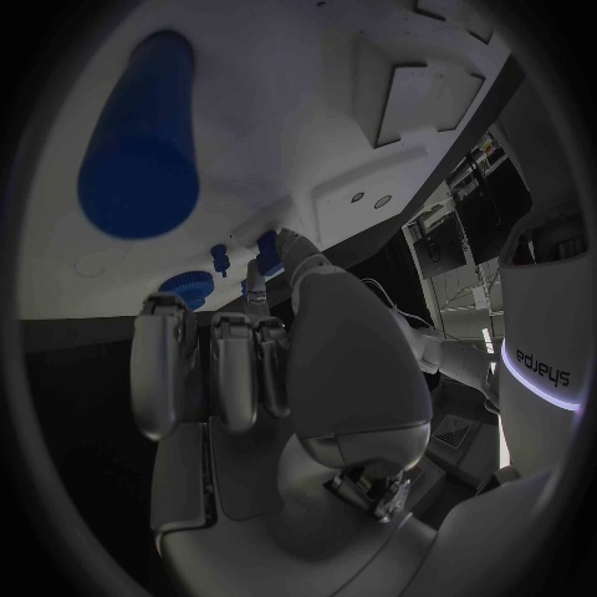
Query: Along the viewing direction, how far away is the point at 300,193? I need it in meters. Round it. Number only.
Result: 0.11
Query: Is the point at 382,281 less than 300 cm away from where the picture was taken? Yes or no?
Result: yes
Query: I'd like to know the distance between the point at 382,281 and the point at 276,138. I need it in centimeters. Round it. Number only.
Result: 138
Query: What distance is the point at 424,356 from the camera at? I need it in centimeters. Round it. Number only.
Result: 41
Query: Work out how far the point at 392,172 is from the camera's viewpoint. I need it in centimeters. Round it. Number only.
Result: 11
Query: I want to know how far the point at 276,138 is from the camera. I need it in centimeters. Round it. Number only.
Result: 7
